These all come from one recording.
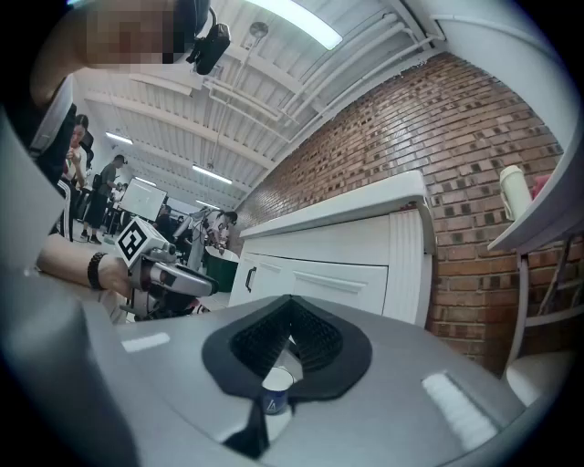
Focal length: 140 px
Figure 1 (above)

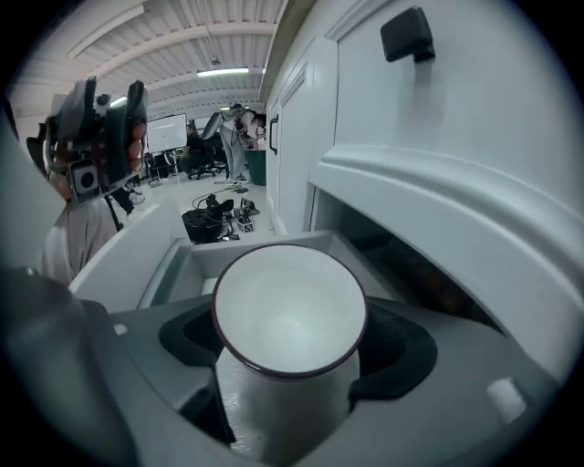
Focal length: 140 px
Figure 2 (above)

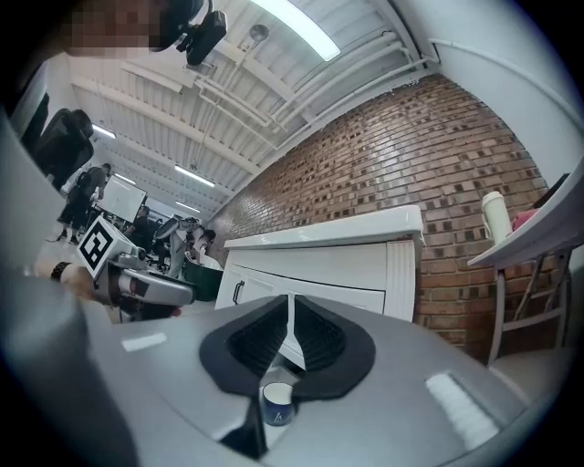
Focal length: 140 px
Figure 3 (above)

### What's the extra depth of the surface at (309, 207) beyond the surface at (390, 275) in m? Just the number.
0.95

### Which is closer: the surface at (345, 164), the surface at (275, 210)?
surface at (345, 164)

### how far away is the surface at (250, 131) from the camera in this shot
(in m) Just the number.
2.10

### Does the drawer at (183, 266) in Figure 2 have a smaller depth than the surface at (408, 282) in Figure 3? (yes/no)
Yes

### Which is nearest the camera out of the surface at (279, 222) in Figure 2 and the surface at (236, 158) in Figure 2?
surface at (279, 222) in Figure 2

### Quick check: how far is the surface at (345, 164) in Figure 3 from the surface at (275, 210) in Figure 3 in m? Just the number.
0.88

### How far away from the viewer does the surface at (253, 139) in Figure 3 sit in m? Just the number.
2.26

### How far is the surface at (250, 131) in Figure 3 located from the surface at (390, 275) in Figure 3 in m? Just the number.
2.79

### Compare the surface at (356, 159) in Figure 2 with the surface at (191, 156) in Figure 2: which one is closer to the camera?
surface at (356, 159) in Figure 2

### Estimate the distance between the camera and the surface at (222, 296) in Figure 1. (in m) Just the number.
1.60

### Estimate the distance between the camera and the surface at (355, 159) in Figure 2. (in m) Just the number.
0.10

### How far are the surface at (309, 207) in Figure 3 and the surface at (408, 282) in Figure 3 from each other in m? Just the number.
1.02

